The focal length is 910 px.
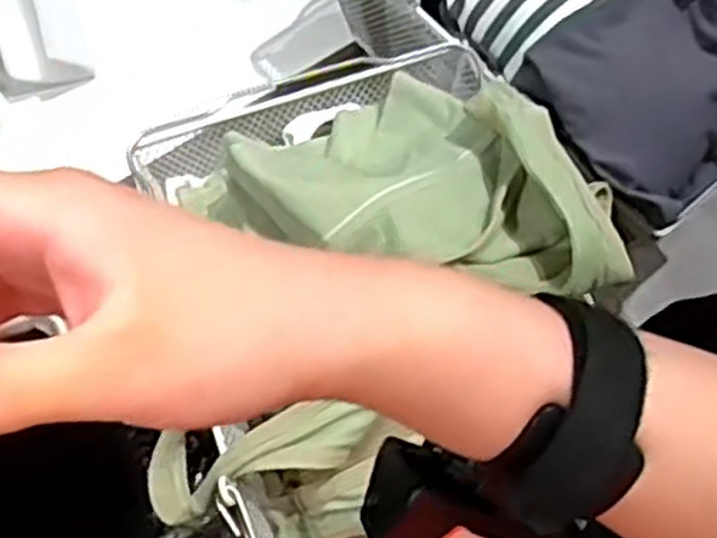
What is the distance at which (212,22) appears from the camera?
824 millimetres

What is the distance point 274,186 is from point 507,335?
0.288m

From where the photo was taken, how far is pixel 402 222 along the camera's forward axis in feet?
1.622

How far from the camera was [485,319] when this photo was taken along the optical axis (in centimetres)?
23.4

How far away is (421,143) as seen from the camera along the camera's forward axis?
0.570 meters

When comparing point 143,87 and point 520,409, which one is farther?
point 143,87

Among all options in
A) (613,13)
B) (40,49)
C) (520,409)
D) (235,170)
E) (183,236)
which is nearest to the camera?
(183,236)

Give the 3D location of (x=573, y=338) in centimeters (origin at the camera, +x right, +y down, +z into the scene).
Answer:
(5.8, 1.9, 24.8)

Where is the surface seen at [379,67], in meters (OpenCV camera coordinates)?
(0.014, -0.135, 0.613)

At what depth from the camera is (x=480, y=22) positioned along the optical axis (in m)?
0.623

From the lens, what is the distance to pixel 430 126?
576 millimetres

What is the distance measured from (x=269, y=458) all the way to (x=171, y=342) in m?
0.299

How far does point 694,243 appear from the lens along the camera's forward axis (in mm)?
881

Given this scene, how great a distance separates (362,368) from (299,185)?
0.284m

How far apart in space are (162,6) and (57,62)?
0.370 feet

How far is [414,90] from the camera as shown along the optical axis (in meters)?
0.591

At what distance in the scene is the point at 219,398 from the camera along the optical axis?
209 mm

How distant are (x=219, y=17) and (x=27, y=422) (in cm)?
68.8

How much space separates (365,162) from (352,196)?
8.8 cm

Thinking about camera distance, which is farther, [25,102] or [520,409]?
[25,102]

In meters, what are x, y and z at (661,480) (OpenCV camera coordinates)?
(0.085, 0.059, 0.255)

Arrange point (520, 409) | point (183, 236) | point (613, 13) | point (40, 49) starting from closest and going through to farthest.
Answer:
point (183, 236)
point (520, 409)
point (613, 13)
point (40, 49)

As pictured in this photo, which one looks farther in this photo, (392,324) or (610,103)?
(610,103)
